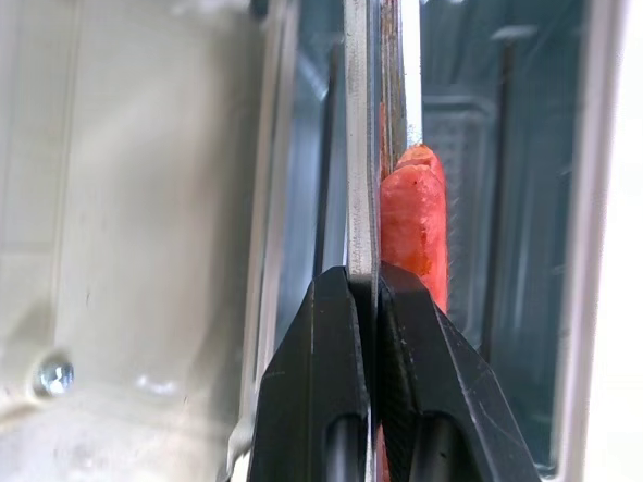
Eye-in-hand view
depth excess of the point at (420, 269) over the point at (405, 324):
0.032m
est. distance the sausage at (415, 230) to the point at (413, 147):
0.034m
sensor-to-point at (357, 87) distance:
0.079m
